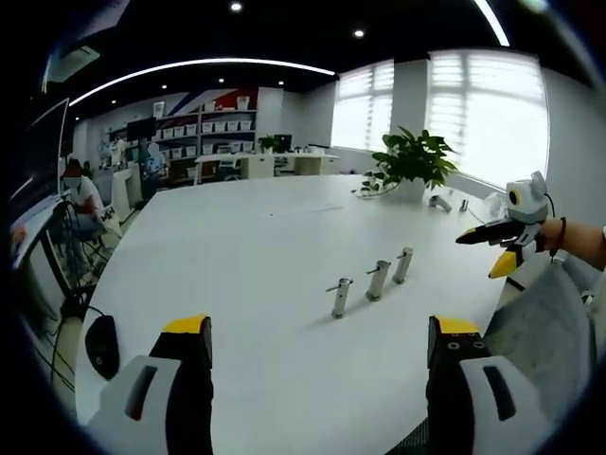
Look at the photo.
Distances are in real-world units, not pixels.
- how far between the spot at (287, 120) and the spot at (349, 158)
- Around 250.5 centimeters
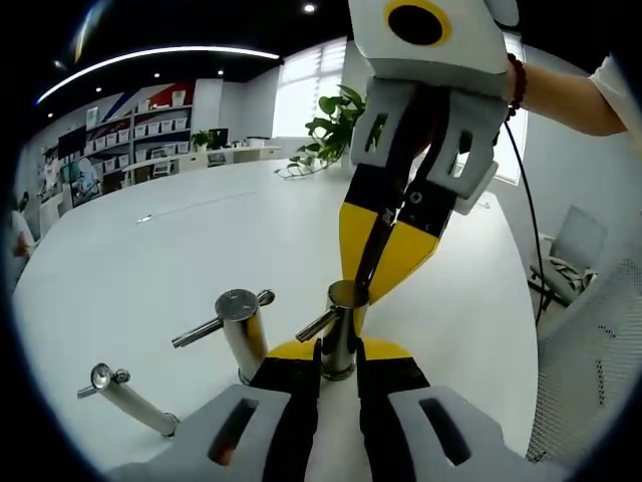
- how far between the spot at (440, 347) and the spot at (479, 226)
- Around 43.0 centimeters
